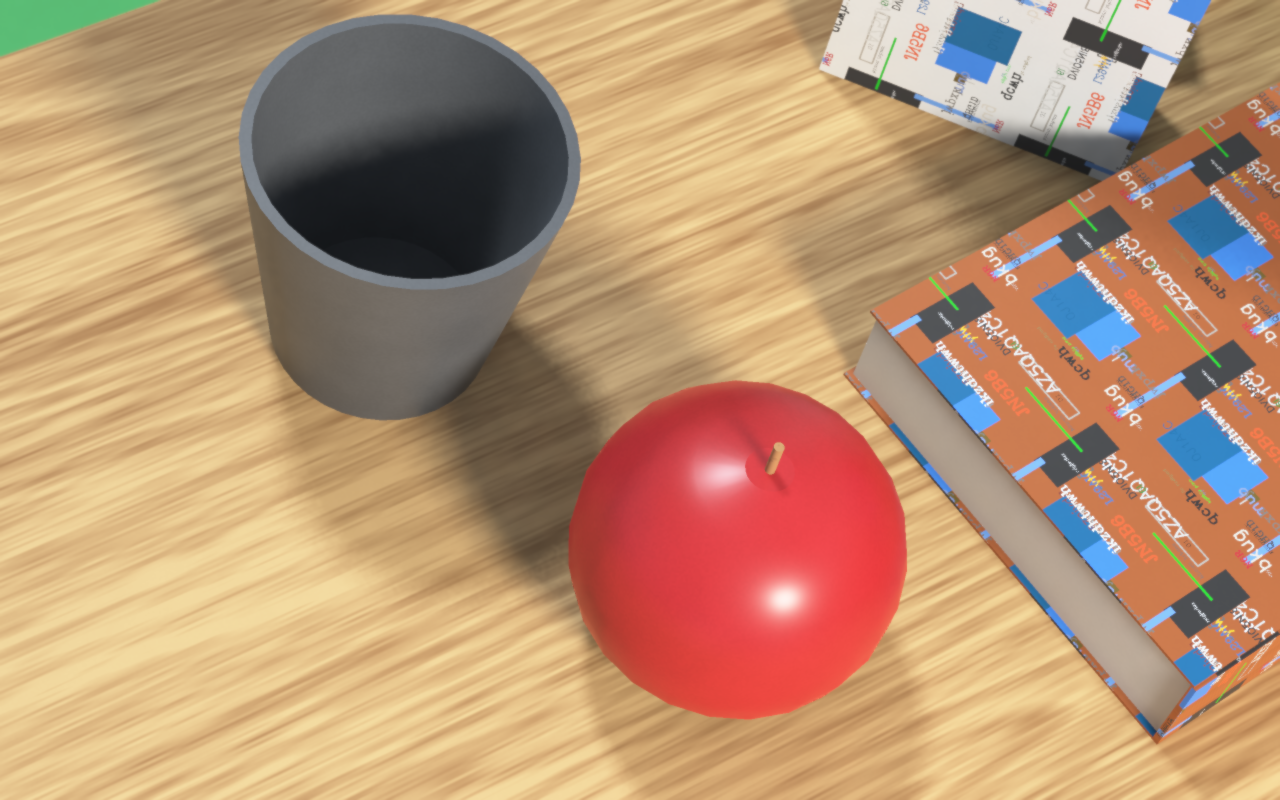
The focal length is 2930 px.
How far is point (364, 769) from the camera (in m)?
0.701
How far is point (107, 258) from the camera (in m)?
0.766
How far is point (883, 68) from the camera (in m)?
0.832
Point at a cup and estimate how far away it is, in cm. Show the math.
Pixel: (403, 198)
Edges: (386, 14), (451, 400)
Span in the image = √((451 − 386)² + (400 − 14)²) = 391 px
True span ≈ 10.0 cm
Distance = focal length × true span ÷ span in the image = 2930 × 10.0 ÷ 391 = 74.9 cm
